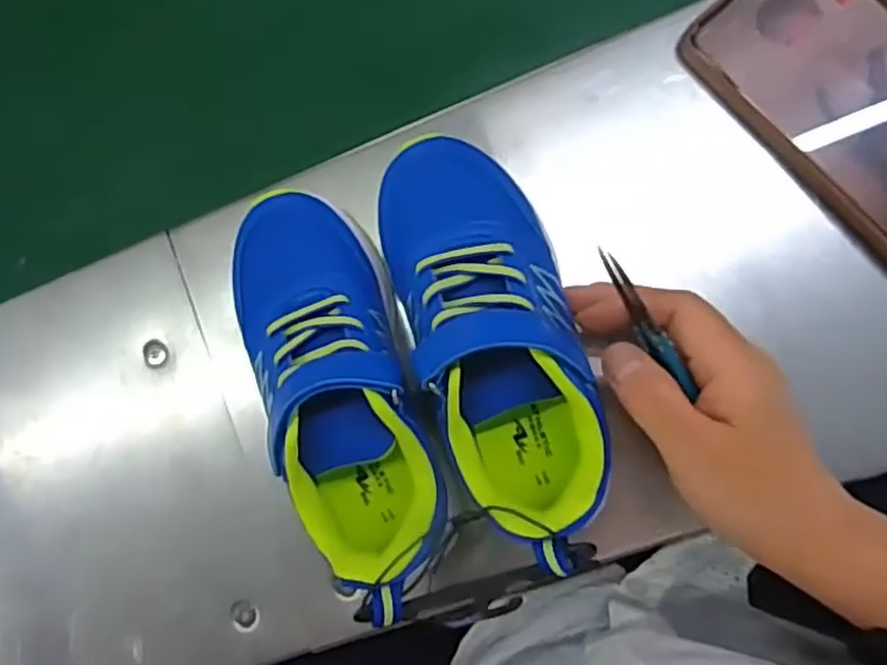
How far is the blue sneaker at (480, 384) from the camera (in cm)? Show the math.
Edge pixels: (427, 136), (572, 571)
Actual size across the view ≈ 20.3 cm
Size in the image = sqrt((572 - 427)^2 + (571 - 136)^2) = 459 px
Focal length ≈ 730 px
Depth = focal length * actual size / size in the image = 730 * 20.3 / 459 = 32.3 cm
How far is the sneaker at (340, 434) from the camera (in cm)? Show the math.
Edge pixels: (274, 192), (395, 623)
Actual size across the view ≈ 21.3 cm
Size in the image = sqrt((395 - 274)^2 + (623 - 192)^2) = 448 px
Depth = focal length * actual size / size in the image = 730 * 21.3 / 448 = 34.7 cm
